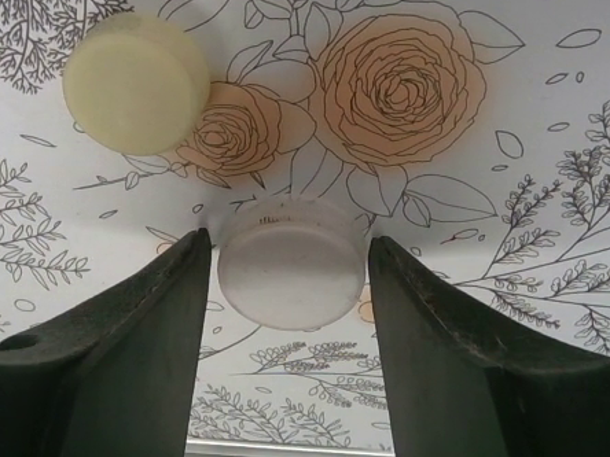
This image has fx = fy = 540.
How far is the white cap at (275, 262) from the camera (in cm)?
13.8
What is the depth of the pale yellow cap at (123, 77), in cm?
11.0
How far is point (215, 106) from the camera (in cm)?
12.7
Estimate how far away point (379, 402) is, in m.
0.190
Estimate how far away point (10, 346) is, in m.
0.074
